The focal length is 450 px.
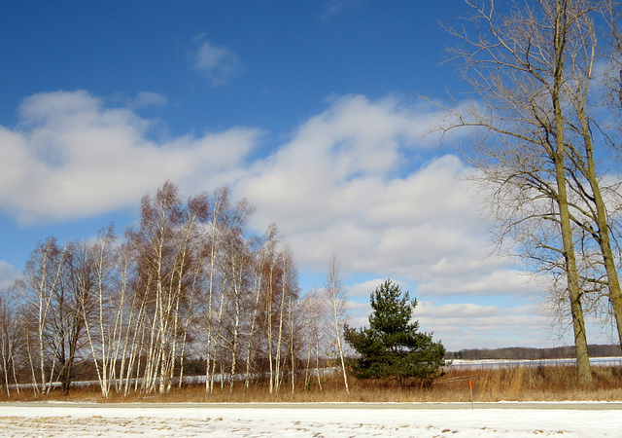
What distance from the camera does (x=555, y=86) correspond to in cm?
1848

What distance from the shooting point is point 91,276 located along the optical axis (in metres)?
38.3

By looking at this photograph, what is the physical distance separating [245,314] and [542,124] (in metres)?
23.3

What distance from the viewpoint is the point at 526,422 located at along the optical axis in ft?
37.2

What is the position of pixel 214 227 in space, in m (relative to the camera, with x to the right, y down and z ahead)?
(-6.75, 0.58, 31.34)

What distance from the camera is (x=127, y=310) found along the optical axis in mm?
35312

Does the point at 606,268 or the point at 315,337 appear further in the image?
the point at 315,337

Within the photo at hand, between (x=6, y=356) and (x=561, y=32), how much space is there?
52.4 metres

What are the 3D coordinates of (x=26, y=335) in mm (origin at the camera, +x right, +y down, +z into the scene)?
(-24505, 10011, 38719)

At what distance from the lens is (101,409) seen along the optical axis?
21766mm

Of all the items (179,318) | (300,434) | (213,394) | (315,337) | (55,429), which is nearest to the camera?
(300,434)

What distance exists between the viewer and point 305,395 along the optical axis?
75.1 feet

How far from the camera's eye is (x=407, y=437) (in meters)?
10.3

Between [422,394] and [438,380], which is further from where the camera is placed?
[438,380]

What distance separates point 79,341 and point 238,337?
15.1 metres

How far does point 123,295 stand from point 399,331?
18173 mm

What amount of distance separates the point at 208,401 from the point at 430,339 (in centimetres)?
1257

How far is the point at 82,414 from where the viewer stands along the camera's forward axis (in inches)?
776

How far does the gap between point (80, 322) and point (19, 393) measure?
9.39 meters

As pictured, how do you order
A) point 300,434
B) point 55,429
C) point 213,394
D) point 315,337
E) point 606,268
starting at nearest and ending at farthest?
point 300,434
point 55,429
point 606,268
point 213,394
point 315,337

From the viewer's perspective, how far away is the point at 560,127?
1838 centimetres

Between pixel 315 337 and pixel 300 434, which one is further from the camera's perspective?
pixel 315 337

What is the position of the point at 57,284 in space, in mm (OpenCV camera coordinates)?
(-20978, 5436, 37219)
